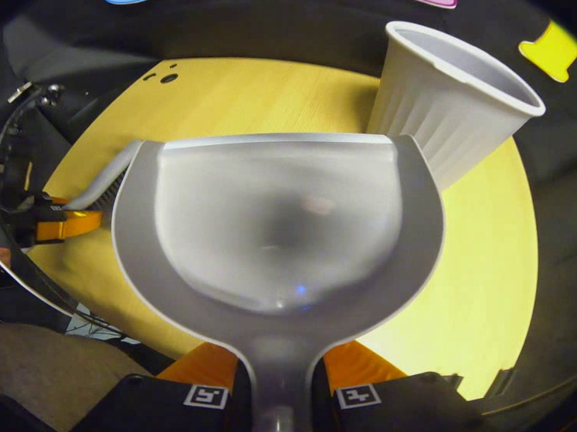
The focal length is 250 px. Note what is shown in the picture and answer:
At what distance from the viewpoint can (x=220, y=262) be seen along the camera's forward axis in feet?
0.488

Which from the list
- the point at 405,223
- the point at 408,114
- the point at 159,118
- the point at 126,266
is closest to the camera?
the point at 126,266

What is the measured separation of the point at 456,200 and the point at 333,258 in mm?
354

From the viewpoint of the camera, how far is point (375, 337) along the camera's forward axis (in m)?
0.278

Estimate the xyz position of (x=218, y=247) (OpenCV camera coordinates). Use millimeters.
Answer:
(-44, 23, 152)

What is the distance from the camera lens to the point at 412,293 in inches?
4.17

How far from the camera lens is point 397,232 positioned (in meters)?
0.150

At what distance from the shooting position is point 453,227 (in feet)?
1.138

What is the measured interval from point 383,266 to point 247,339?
0.093 m

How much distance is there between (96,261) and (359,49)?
2.451 feet

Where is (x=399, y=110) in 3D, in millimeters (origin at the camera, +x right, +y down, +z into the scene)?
(140, -148, 260)

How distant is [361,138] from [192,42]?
0.716 meters

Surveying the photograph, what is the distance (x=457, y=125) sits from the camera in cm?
20.1

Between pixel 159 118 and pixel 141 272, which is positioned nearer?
pixel 141 272

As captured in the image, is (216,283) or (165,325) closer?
(216,283)

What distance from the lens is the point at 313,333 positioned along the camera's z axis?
114 mm

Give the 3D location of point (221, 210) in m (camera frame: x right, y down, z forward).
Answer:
(-0.045, -0.004, 0.160)

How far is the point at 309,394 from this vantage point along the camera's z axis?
7.5 centimetres

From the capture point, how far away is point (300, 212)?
0.523 feet

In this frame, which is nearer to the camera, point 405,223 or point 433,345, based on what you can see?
point 405,223

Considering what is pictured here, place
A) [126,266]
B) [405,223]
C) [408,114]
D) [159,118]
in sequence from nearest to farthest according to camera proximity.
[126,266] < [405,223] < [408,114] < [159,118]

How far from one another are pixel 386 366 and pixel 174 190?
0.571 ft

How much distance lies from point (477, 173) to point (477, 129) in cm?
28.4
